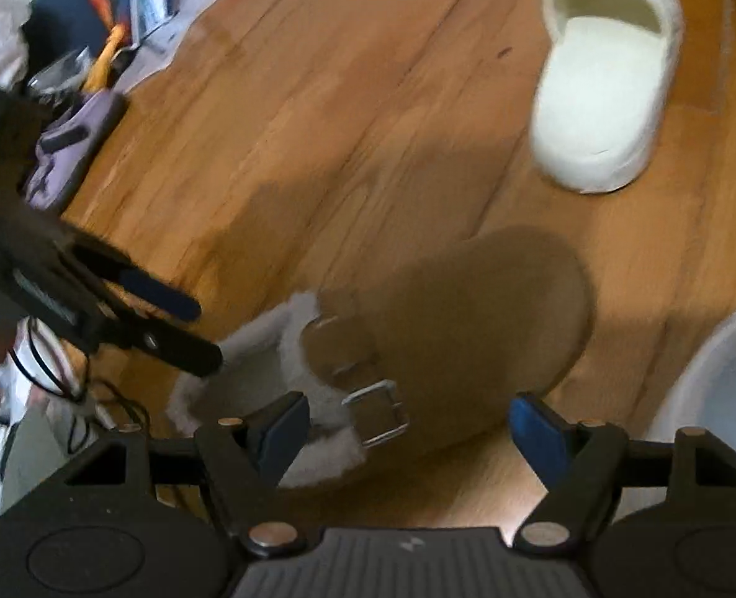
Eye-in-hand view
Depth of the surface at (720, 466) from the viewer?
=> 0.063 meters from the camera.
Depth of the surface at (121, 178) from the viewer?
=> 0.614 meters from the camera.
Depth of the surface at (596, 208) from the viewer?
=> 0.298 meters from the camera.
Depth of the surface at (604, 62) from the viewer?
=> 0.305 meters from the camera.
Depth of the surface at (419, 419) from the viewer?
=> 0.284 meters from the camera.
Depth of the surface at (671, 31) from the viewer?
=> 0.253 meters from the camera.
